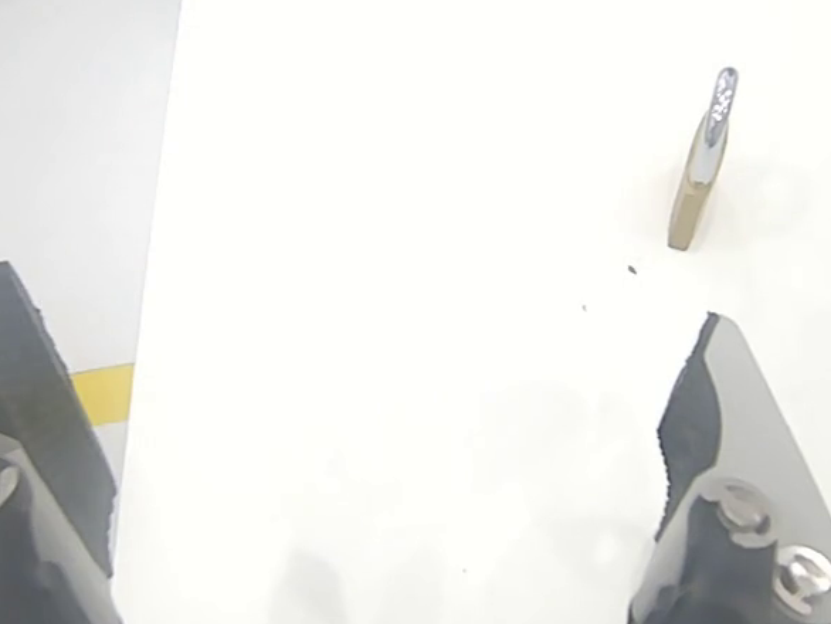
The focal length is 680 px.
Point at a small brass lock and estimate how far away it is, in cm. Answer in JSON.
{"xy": [698, 193], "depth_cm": 24.1}
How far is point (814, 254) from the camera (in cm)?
25.4
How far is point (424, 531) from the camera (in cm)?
23.6
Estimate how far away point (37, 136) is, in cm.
160.6
